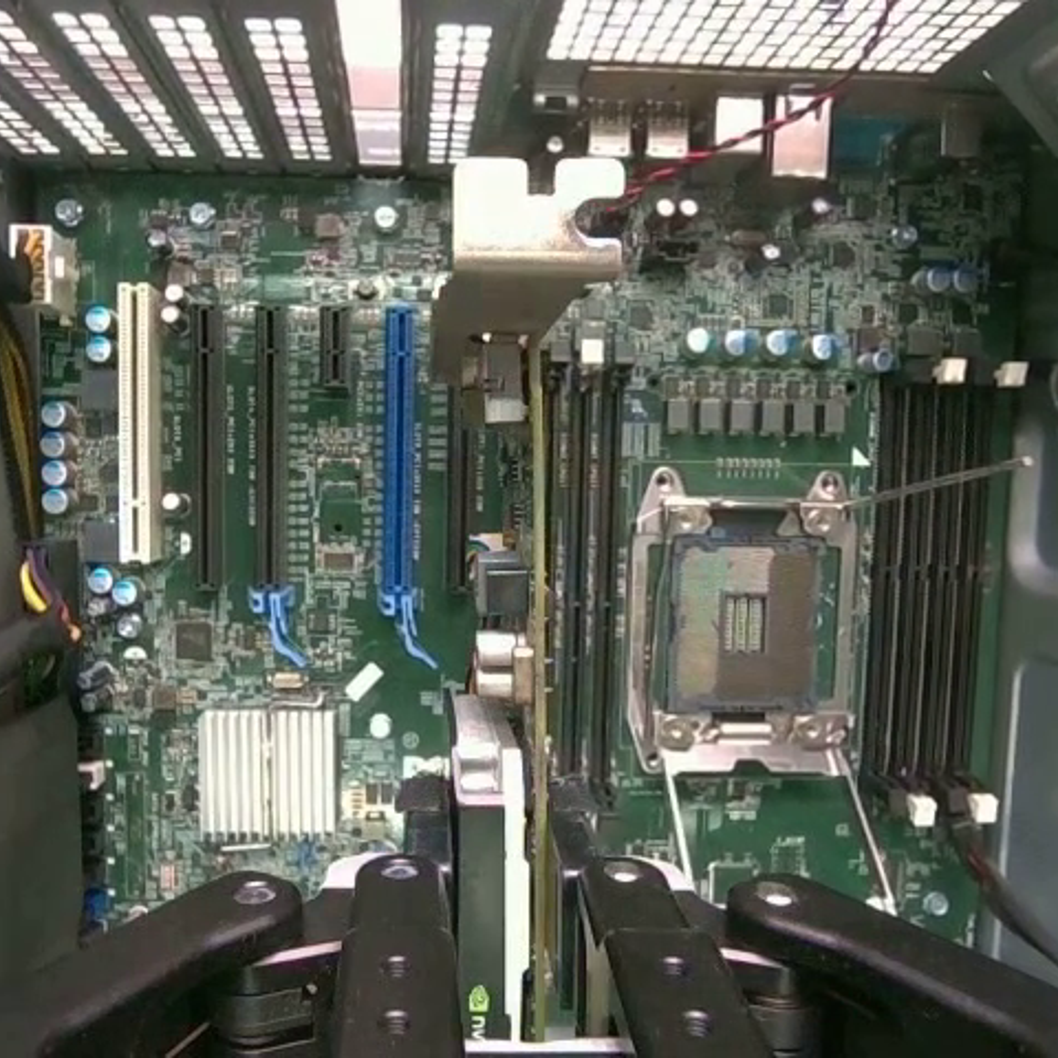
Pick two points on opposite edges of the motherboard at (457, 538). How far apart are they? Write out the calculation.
True size ≈ 31.6 cm
Edge pixels: (48, 532), (994, 546)
Size in pixels = √((994 − 48)² + (546 − 532)²) = 946 px
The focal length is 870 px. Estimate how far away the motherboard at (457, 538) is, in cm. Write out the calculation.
Distance from the camera = focal length × true size ÷ size in pixels = 870 × 31.6 ÷ 946 = 29.1 cm
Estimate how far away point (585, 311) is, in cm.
28.6
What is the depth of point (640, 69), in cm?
24.6
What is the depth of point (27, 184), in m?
0.28
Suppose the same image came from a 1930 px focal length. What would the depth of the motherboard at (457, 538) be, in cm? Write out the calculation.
Distance from the camera = focal length × true size ÷ size in pixels = 1930 × 31.6 ÷ 946 = 64.5 cm
